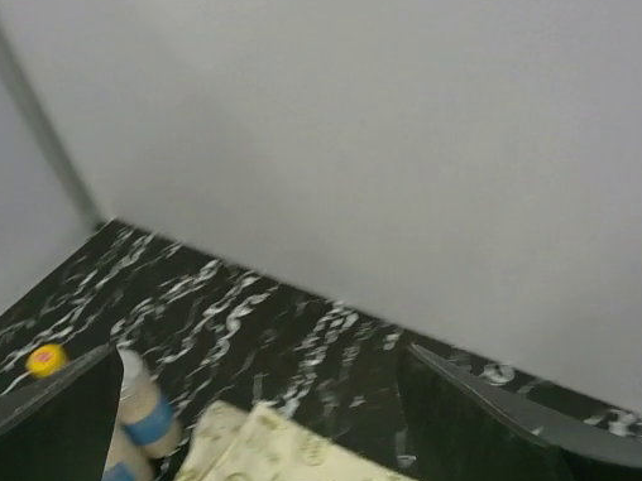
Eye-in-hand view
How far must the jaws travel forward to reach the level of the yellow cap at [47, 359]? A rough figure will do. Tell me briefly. The gripper's remaining advance to be level with the yellow cap at [47, 359] is 0.18m.
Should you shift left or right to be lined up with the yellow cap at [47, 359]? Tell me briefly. The lateral correction needed for the yellow cap at [47, 359] is to the left.
